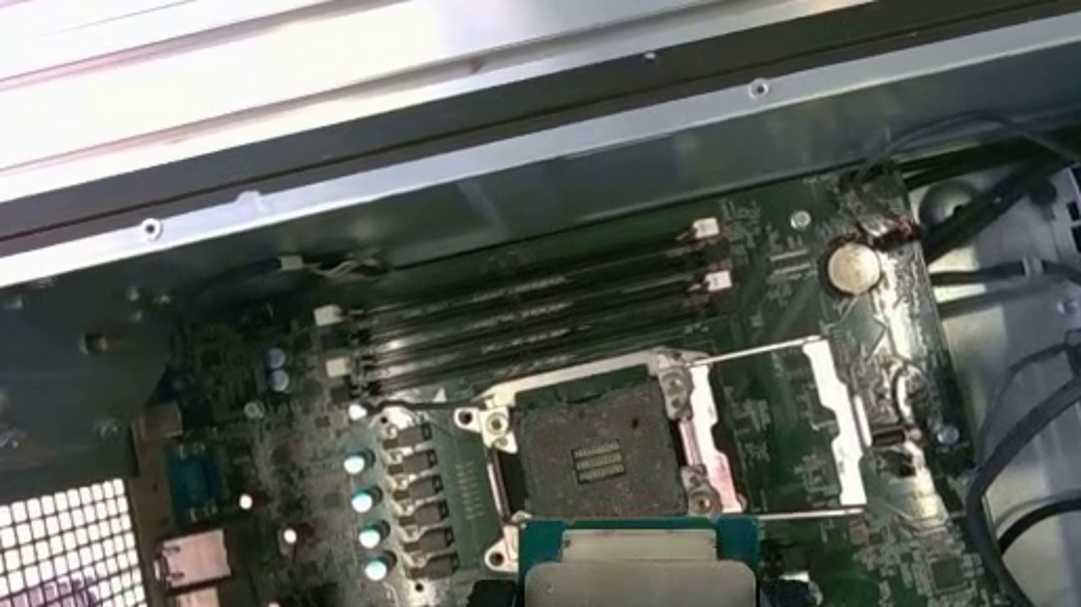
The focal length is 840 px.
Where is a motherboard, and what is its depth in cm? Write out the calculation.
Position in the image: (733, 353)
Opposite edges: (160, 443), (968, 438)
Apparent size = √((968 − 160)² + (443 − 438)²) = 808 px
Actual size ≈ 31.2 cm
Depth = focal length × actual size / apparent size = 840 × 31.2 / 808 = 32.4 cm
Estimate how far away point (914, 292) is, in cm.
32.7
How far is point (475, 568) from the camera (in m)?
0.321
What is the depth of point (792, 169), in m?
0.319
